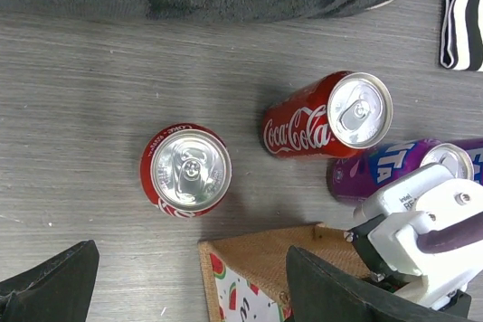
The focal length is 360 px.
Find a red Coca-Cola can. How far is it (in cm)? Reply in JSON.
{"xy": [336, 118], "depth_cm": 25.0}
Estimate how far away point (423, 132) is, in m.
0.40
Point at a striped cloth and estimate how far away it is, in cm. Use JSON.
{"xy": [464, 7], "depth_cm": 37.9}
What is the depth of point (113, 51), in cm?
32.1
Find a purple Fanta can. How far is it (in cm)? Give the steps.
Position in the image: (355, 177)
Edges: (328, 182), (465, 152)
Size in pixels = sqrt((465 - 328)^2 + (182 - 152)^2) = 140 px
Actual size ≈ 12.2 cm
Distance from the camera = focal length * actual size / size in pixels = 360 * 12.2 / 140 = 31.4 cm
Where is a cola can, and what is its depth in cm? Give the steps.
Position in the image: (184, 163)
Edges: (185, 123), (185, 217)
Size in pixels = 217 - 123 = 94 px
Actual size ≈ 6.3 cm
Distance from the camera = focal length * actual size / size in pixels = 360 * 6.3 / 94 = 24.1 cm
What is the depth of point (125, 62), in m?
0.32
